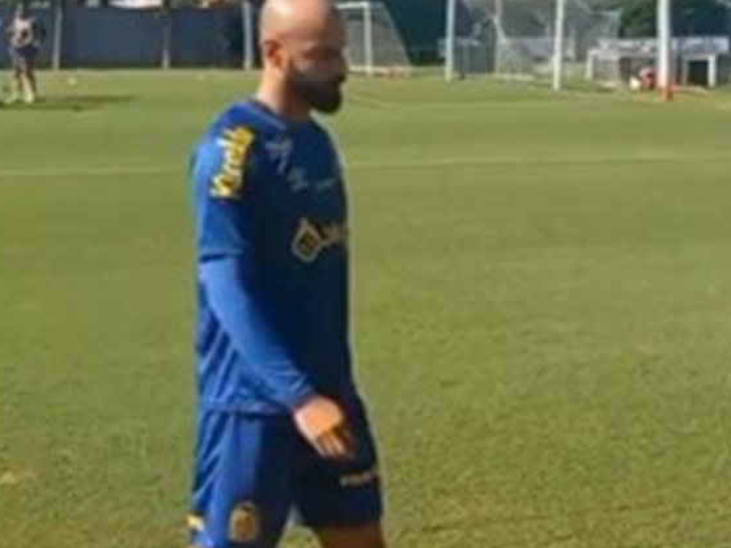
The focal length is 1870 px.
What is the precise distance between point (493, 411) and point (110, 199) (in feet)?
29.2

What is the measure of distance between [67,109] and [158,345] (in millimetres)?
22953

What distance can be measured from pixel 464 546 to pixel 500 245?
725cm

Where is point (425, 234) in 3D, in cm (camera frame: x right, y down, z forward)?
(44, -29, 1379)

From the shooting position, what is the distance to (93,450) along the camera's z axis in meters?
7.14

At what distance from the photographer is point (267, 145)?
4022mm

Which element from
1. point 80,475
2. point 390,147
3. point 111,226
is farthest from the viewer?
point 390,147

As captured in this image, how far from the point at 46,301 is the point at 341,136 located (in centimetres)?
1442

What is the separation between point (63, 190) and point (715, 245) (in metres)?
6.54

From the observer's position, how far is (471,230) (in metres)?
14.0

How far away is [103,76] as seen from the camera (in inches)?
2035

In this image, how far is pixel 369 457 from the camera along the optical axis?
14.0ft

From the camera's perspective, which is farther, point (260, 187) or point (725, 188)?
point (725, 188)

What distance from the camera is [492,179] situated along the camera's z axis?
18.3 metres

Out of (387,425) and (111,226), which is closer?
(387,425)

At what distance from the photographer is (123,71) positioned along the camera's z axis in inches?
2300

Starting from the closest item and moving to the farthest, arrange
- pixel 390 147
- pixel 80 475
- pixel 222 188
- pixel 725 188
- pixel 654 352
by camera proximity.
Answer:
pixel 222 188, pixel 80 475, pixel 654 352, pixel 725 188, pixel 390 147

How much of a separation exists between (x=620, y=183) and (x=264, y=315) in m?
13.9

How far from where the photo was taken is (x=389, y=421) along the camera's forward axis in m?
7.59

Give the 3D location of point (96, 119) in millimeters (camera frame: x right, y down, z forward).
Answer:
(-4097, -2347, 28478)

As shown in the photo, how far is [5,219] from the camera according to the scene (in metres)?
14.7

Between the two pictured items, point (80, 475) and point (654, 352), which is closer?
point (80, 475)

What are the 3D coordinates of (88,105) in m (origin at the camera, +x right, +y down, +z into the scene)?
(-4.93, -3.00, 33.29)
